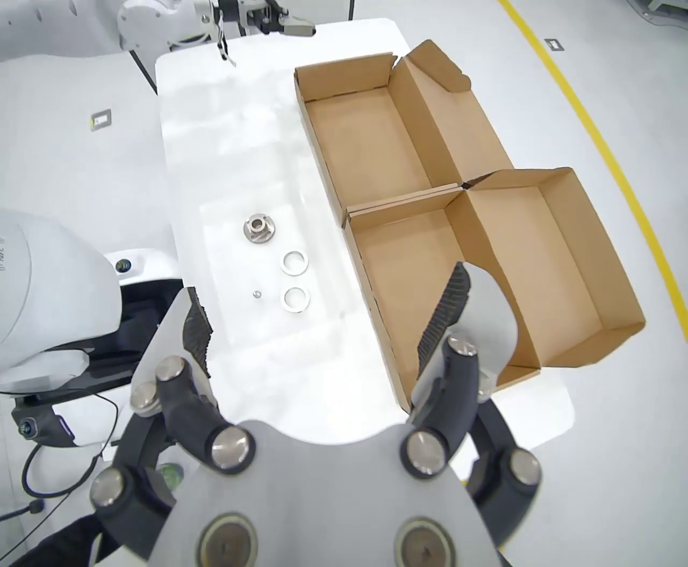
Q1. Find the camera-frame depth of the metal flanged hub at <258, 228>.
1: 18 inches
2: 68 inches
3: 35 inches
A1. 1

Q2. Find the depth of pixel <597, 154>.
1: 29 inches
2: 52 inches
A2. 2

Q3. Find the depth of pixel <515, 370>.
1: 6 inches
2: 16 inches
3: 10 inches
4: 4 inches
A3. 2

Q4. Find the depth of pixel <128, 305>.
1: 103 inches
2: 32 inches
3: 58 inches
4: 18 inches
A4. 2

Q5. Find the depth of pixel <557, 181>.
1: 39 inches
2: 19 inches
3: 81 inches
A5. 2

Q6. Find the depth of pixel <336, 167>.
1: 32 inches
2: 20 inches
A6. 2

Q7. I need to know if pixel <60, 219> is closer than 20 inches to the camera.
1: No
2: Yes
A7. 1

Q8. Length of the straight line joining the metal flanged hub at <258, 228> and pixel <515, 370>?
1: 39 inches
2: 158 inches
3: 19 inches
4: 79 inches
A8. 3

